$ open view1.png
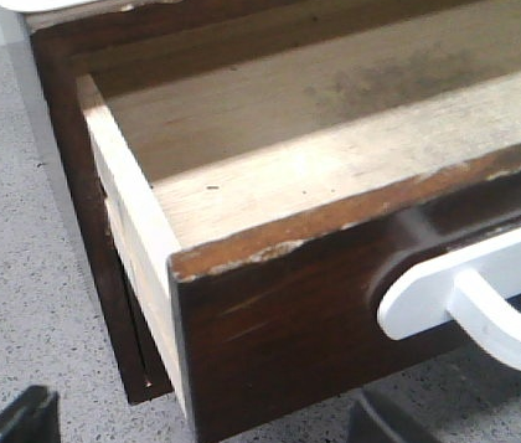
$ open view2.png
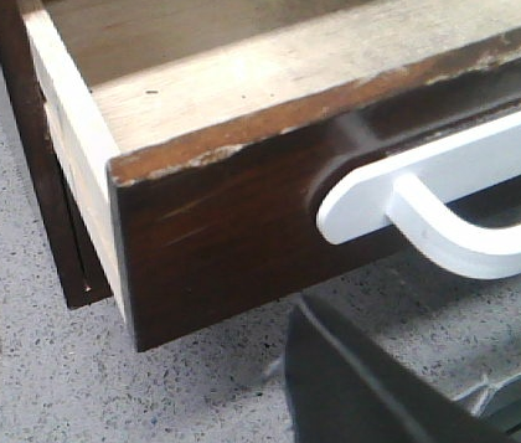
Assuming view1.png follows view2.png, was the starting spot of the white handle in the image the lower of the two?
no
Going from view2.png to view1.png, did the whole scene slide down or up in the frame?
down
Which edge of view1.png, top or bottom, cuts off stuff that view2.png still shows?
bottom
